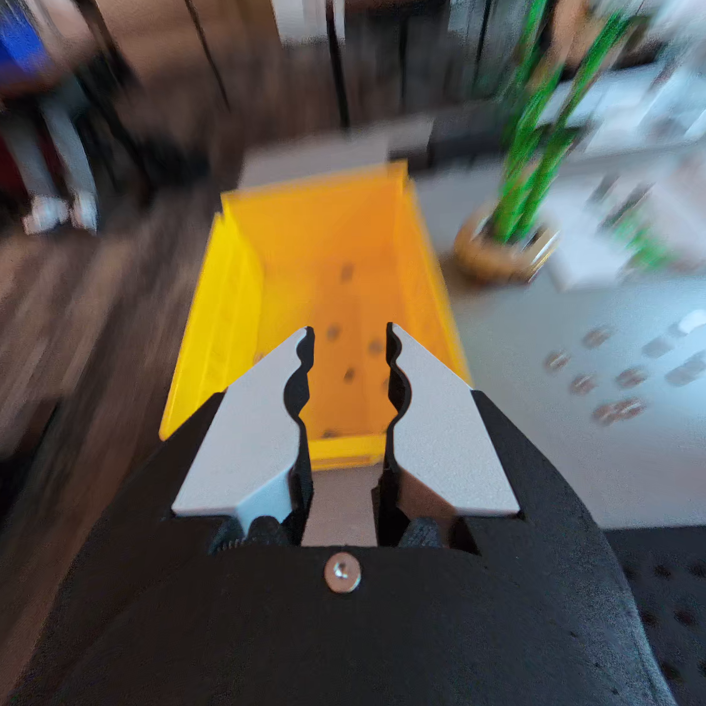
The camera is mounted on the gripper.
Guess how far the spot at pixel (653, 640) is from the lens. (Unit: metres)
0.186 metres
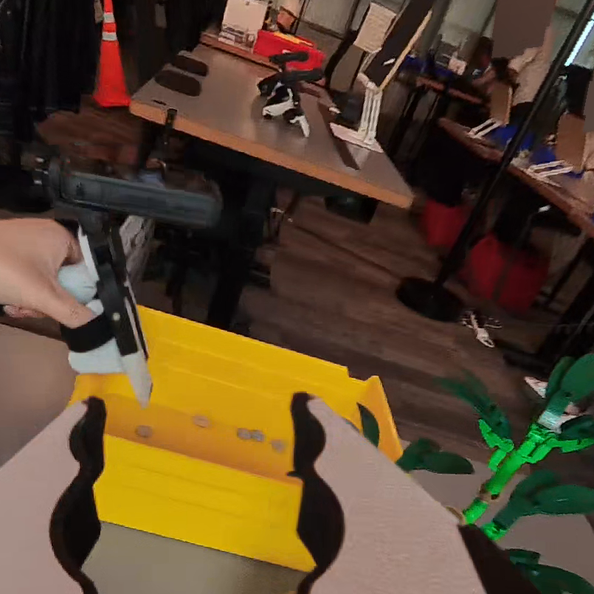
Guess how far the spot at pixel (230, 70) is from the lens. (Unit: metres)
2.665 metres
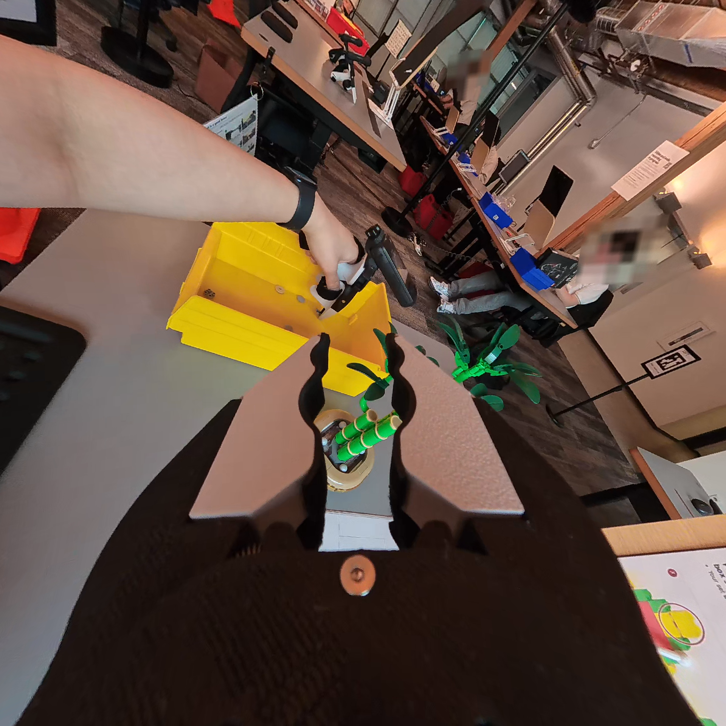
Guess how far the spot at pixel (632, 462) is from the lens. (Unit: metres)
3.747 metres
